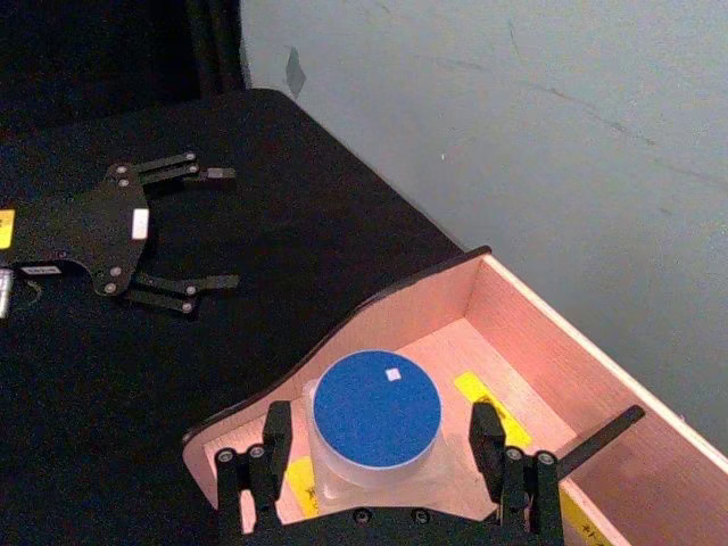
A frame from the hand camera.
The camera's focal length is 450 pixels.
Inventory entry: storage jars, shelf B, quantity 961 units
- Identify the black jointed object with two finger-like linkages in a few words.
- A robotic gripper
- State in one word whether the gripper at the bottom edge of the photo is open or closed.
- Open
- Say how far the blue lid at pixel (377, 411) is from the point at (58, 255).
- 199 mm.
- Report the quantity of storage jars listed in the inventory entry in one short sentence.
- The listed quantity is 961 units.
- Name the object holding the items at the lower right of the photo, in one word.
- Box
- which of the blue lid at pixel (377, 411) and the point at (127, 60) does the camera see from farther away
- The point at (127, 60).
